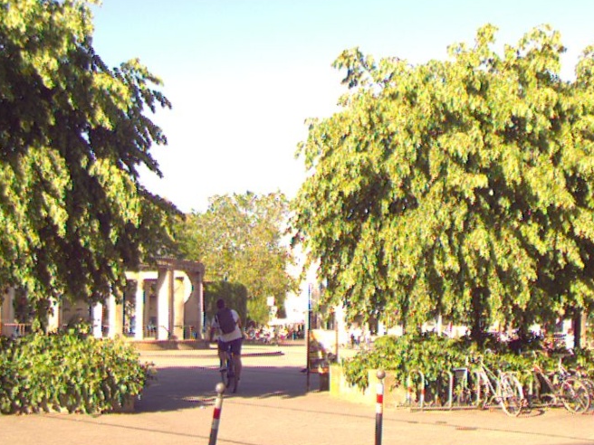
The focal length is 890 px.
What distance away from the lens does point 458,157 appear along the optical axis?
53.6 ft

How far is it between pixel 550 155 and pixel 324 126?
171 inches

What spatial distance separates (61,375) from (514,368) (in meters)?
8.39

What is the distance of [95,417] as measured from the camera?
12.6 m

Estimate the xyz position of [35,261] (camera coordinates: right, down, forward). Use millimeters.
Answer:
(-4178, 599, 14060)

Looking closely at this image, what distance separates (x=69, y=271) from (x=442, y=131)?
6.85 meters

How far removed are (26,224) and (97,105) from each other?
2.24m

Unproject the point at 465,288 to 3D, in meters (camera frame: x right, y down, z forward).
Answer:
(3.14, 1.20, 16.78)

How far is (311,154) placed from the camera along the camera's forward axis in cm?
1827

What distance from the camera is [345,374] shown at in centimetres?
1686

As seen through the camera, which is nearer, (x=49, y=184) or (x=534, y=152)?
(x=49, y=184)

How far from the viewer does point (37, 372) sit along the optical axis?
13492 mm

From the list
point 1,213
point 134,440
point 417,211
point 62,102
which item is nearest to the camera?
point 134,440

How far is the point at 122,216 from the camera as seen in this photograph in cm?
1427

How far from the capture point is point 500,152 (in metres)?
16.4

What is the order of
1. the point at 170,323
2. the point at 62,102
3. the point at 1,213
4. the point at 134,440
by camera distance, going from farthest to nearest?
the point at 170,323, the point at 62,102, the point at 1,213, the point at 134,440

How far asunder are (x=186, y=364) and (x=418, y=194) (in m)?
10.1

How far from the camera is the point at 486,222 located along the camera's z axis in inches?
642

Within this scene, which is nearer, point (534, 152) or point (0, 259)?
point (0, 259)

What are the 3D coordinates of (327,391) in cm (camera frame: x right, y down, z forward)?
(58, 315, 1713)

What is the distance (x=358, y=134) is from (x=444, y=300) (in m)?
3.39

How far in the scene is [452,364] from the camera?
16277mm
